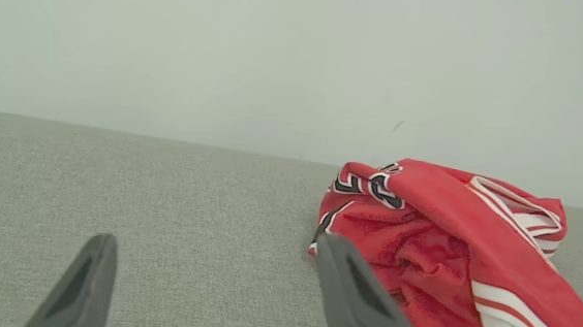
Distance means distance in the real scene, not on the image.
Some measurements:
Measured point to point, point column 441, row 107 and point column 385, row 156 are 0.09 m apart.
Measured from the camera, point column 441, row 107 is 0.69 m away.
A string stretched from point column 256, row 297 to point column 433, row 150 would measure 0.49 m.
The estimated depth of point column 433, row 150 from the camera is 0.72 m.
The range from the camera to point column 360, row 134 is 0.69 m.
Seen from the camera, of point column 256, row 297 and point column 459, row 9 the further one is point column 459, row 9.
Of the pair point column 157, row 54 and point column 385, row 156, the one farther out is point column 385, row 156.
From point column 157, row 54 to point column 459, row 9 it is 0.35 m.
